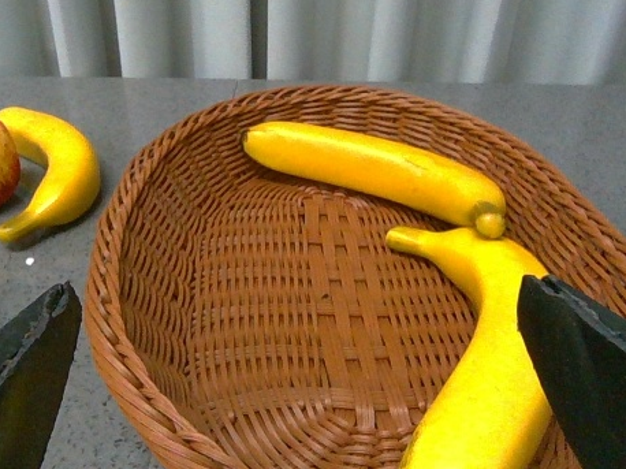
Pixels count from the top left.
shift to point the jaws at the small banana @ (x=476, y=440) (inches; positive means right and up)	(3.0, -4.3)
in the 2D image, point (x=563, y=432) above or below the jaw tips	below
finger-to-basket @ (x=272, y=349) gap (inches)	7.4
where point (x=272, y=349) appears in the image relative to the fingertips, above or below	below
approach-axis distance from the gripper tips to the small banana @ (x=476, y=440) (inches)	1.7
